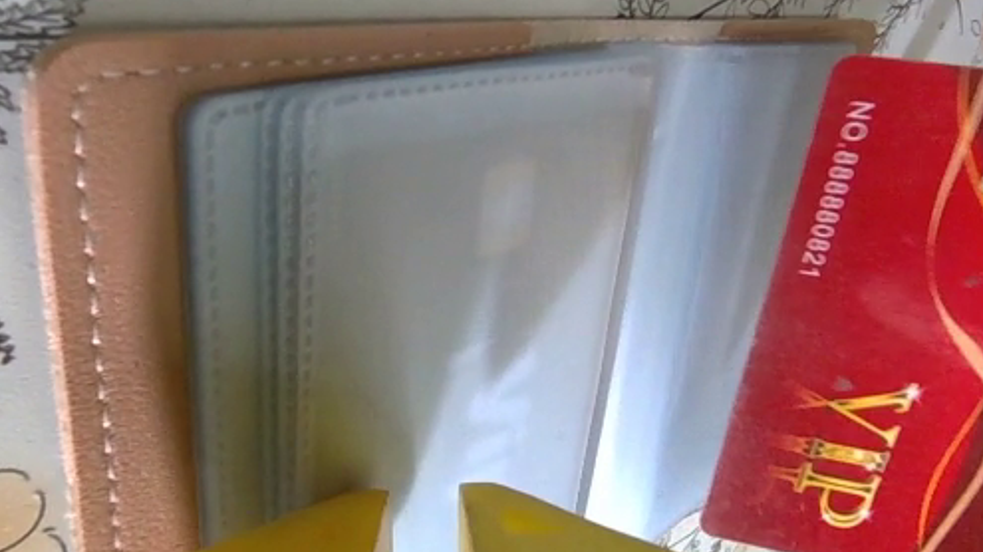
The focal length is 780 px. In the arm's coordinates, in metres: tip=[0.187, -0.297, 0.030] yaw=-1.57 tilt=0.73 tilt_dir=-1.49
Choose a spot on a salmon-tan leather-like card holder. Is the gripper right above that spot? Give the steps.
Salmon-tan leather-like card holder: pixel (108, 96)
Going straight down, the gripper lands at: (390, 495)
Error right in the image: about -0.026 m
Error up in the image: about 0.055 m
Image right, in the arm's axes = (cos(yaw), sin(yaw)) = (cos(-1.57), sin(-1.57)) = (0.001, -1.000)
Image up, in the arm's axes = (-sin(yaw), cos(yaw)) = (1.000, 0.001)
Move = error right * image right + error up * image up = -0.026 * (0.001, -1.000) + 0.055 * (1.000, 0.001) = (0.055, 0.026) m
Target = tip + move = (0.187, -0.297) + (0.055, 0.026) = (0.242, -0.271) m
Length of the move = sqrt(0.055^2 + 0.026^2) = 0.061 m
Lined up (within 0.02 m)? 0.061 >= 0.02, so no
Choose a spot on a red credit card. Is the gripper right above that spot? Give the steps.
Red credit card: pixel (884, 447)
Going straight down, the gripper lands at: (390, 495)
Error right in the image: about 0.076 m
Error up in the image: about -0.014 m (measured parallel to the ground, though from here the point appears above the landing spot)
Image right, in the arm's axes = (cos(yaw), sin(yaw)) = (cos(-1.57), sin(-1.57)) = (0.001, -1.000)
Image up, in the arm's axes = (-sin(yaw), cos(yaw)) = (1.000, 0.001)
Move = error right * image right + error up * image up = 0.076 * (0.001, -1.000) + (-0.014) * (1.000, 0.001) = (-0.014, -0.076) m
Target = tip + move = (0.187, -0.297) + (-0.014, -0.076) = (0.173, -0.373) m
Length of the move = sqrt((-0.014)^2 + (-0.076)^2) = 0.077 m
Lined up (within 0.02 m)? 0.077 >= 0.02, so no
